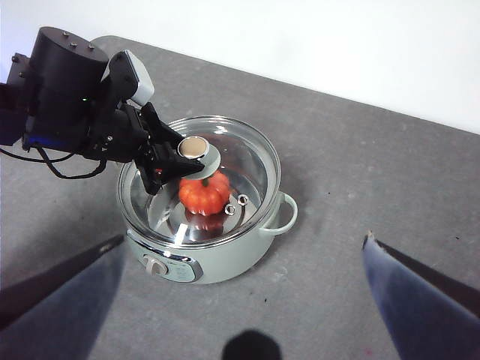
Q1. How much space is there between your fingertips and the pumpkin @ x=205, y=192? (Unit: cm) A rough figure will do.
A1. roughly 39 cm

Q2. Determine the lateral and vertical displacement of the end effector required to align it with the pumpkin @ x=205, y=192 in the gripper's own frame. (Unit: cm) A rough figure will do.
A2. 6 cm to the left; 13 cm down

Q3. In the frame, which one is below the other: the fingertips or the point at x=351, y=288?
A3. the point at x=351, y=288

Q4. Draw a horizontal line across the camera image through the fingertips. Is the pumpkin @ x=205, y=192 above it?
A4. yes

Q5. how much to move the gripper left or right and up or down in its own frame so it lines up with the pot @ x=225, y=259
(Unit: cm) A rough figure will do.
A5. 3 cm to the left; 20 cm down

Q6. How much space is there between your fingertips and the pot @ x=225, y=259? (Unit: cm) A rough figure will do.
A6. roughly 34 cm

